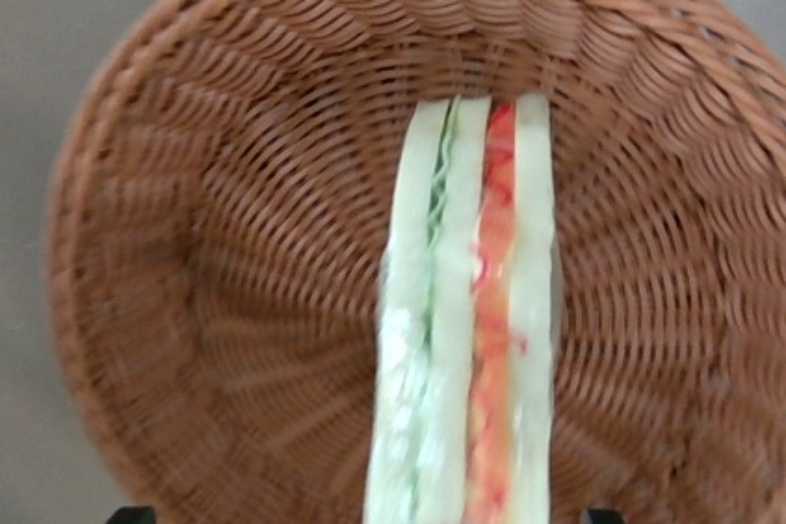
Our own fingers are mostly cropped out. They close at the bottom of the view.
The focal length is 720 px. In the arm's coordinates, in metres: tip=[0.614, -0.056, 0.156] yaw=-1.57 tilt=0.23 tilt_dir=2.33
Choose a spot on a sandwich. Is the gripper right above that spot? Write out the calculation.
Sandwich: pixel (461, 335)
Where the gripper would land: (407, 434)
Offset right in the picture: about 0.013 m
Offset up in the picture: about 0.023 m
Picture right, in the arm's axes = (cos(yaw), sin(yaw)) = (cos(-1.57), sin(-1.57)) = (0.001, -1.000)
Picture up, in the arm's axes = (-sin(yaw), cos(yaw)) = (1.000, 0.001)
Move = offset right * picture right + offset up * picture up = 0.013 * (0.001, -1.000) + 0.023 * (1.000, 0.001) = (0.023, -0.013) m
Target = tip + move = (0.614, -0.056) + (0.023, -0.013) = (0.637, -0.069) m
Length of the move = sqrt(0.023^2 + (-0.013)^2) = 0.026 m
Lined up (within 0.02 m)? 0.026 >= 0.02, so no
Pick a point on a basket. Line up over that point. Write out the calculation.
Basket: pixel (201, 205)
Where the gripper would land: (407, 434)
Offset right in the picture: about -0.106 m
Offset up in the picture: about 0.040 m
Picture right, in the arm's axes = (cos(yaw), sin(yaw)) = (cos(-1.57), sin(-1.57)) = (0.001, -1.000)
Picture up, in the arm's axes = (-sin(yaw), cos(yaw)) = (1.000, 0.001)
Move = offset right * picture right + offset up * picture up = -0.106 * (0.001, -1.000) + 0.040 * (1.000, 0.001) = (0.040, 0.106) m
Target = tip + move = (0.614, -0.056) + (0.040, 0.106) = (0.654, 0.050) m
Length of the move = sqrt(0.040^2 + 0.106^2) = 0.113 m
Lined up to begin with (within 0.02 m)? 0.113 >= 0.02, so no
